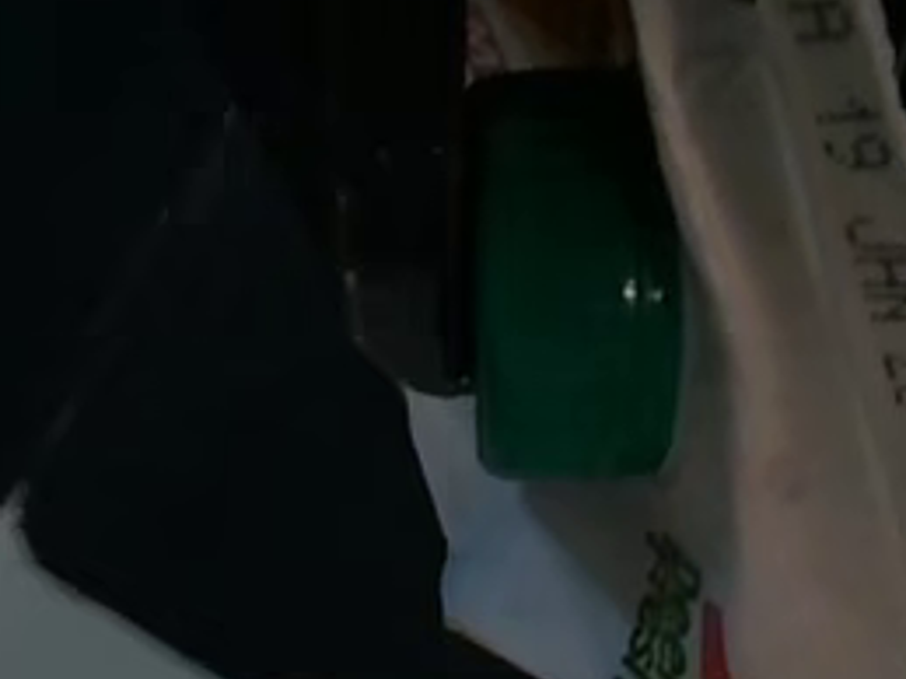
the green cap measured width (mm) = 12
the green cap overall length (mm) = 24
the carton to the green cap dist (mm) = 11
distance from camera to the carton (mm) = 75
